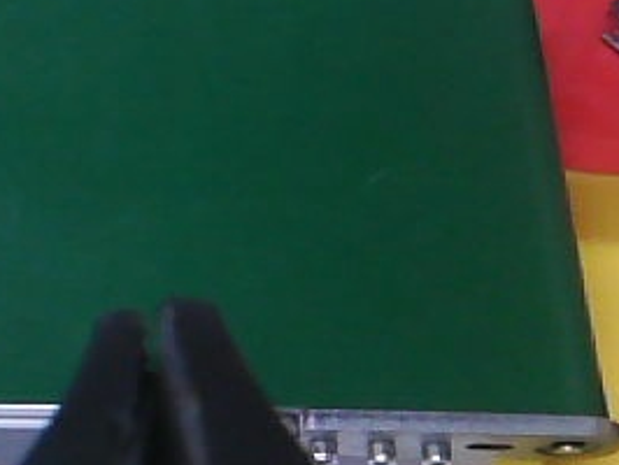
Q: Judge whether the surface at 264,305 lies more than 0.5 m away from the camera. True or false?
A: false
